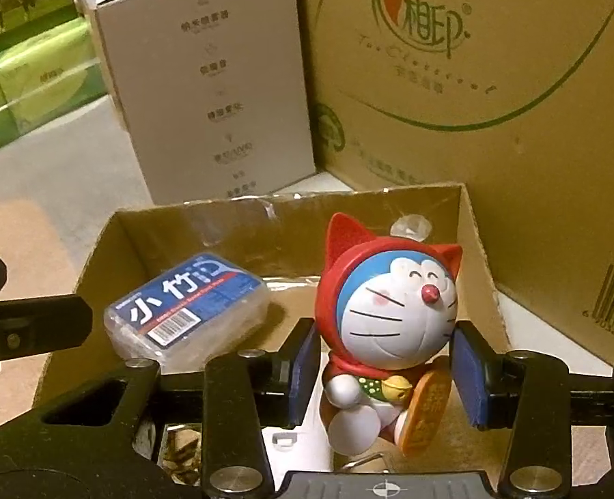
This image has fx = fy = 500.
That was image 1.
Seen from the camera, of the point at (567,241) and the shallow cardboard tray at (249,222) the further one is the shallow cardboard tray at (249,222).
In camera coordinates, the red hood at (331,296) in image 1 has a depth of 13.4 cm.
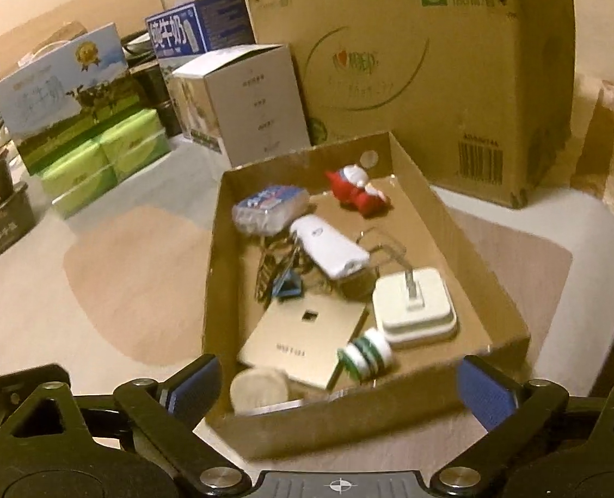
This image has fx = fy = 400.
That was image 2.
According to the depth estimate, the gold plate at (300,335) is 33.4 cm from the camera.
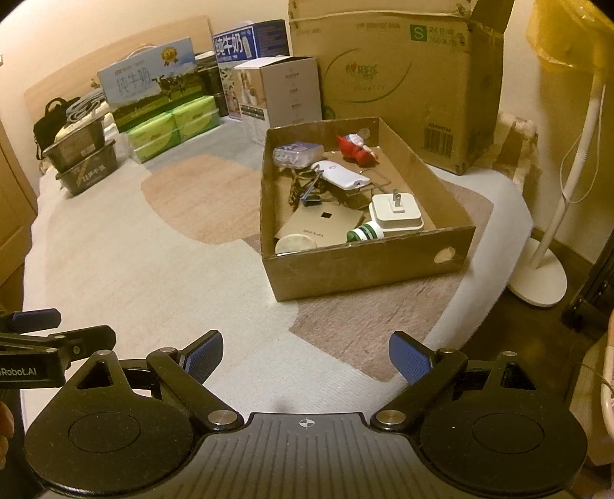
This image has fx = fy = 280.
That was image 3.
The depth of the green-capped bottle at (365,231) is 30.6 cm.
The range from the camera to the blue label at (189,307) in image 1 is 26.4 cm.
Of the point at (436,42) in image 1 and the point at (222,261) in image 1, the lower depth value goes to the point at (436,42) in image 1.
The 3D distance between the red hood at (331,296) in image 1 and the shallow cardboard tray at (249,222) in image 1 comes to 16.9 cm.
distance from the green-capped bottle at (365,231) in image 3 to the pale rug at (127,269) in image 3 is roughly 32.8 cm
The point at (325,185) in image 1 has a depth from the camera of 39.8 cm.
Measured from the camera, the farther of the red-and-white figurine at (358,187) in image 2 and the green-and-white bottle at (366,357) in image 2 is the red-and-white figurine.
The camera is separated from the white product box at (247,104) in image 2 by 50.5 cm.
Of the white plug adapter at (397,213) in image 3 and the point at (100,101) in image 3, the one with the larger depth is the point at (100,101) in image 3.
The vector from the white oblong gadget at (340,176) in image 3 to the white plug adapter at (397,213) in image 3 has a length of 10.3 cm.
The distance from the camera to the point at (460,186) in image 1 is 27.0 cm.
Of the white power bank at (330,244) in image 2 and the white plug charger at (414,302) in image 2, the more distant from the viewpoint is the white power bank.
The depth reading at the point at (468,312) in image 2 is 31.8 cm.
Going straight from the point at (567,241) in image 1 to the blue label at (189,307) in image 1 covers 19.6 cm.
